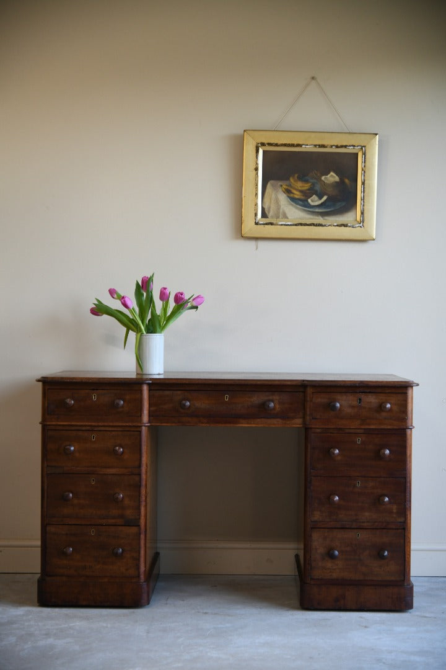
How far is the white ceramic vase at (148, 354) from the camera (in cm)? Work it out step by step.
Endpoints: (150, 333), (150, 375)
Actual size ≈ 19.1 cm
Size in the image = 375 - 333 = 42 px
Focal length ≈ 610 px
Depth = focal length × actual size / size in the image = 610 × 19.1 / 42 = 277.4 cm
